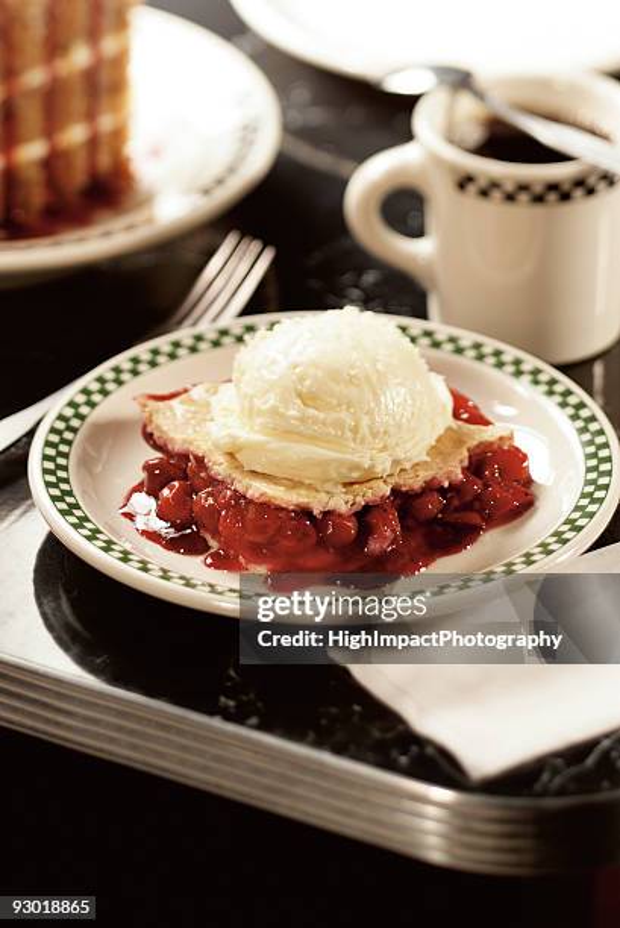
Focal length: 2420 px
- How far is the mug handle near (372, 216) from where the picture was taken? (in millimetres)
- 923 millimeters.
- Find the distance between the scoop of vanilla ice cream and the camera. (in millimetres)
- 771 millimeters.
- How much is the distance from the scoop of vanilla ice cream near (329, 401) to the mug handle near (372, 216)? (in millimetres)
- 170 millimeters.
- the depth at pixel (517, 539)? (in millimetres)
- 769 millimeters.
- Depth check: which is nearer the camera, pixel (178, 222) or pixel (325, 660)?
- Pixel (325, 660).
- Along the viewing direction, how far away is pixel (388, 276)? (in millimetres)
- 964 millimeters.
